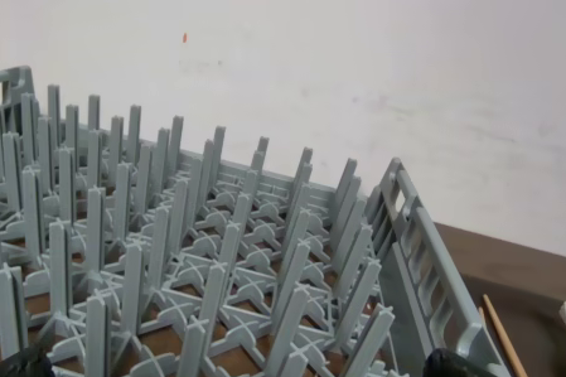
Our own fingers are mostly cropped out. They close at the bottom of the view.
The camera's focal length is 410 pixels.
the grey dish rack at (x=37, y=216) lateral position vs fingertips (millimeters)	157 left
forward distance from fingertips along the gripper's axis to the grey dish rack (millimeters)	227
